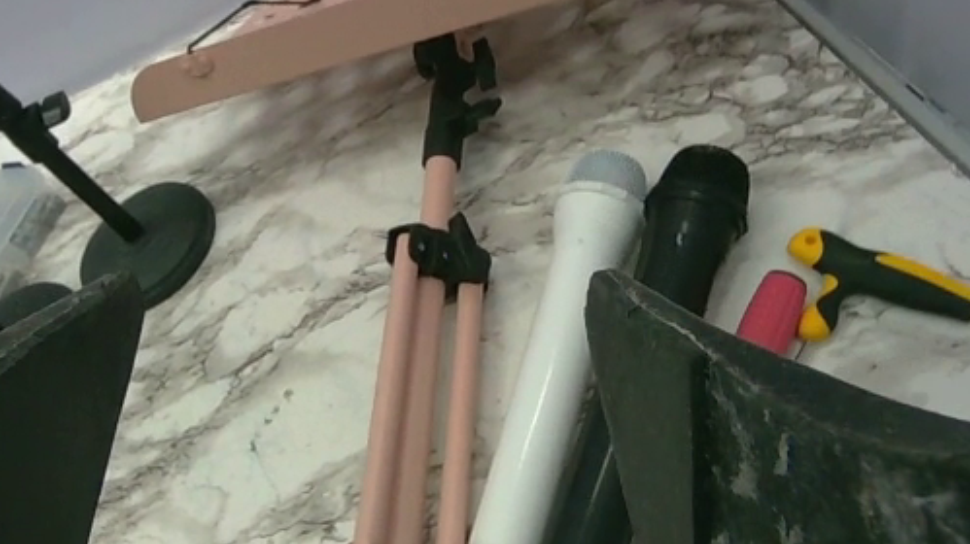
Counting only the direction the gripper points, the yellow-and-black screwdriver located at [879, 274] is ahead of the jaw tips by 10.9 cm.
Counting only the direction the gripper points, the microphones located at [558, 381] is ahead of the jaw tips by 8.0 cm.
To reach the yellow-and-black screwdriver located at [879, 274], the hand has to go right.
